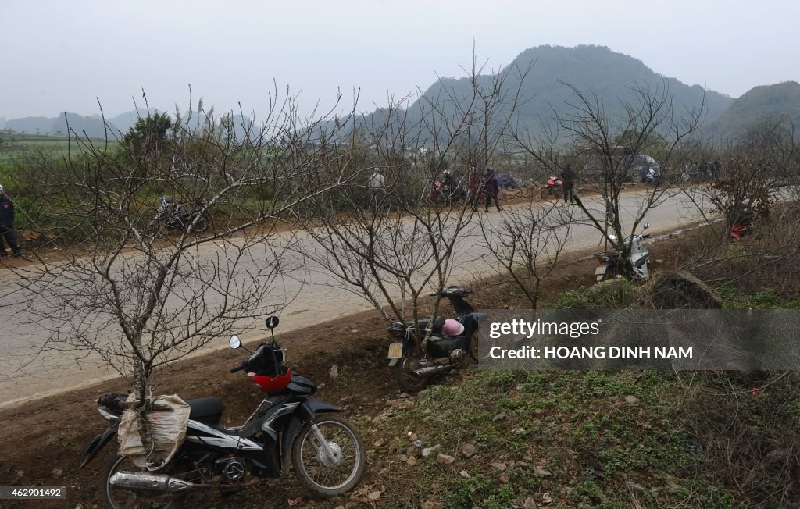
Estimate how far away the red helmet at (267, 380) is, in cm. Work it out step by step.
Edges: (248, 376), (291, 370)
Real size ≈ 28.9 cm
Apparent size = √((291 − 248)² + (376 − 370)²) = 43 px
Focal length ≈ 600 px
Depth = focal length × real size / apparent size = 600 × 28.9 / 43 = 403.3 cm
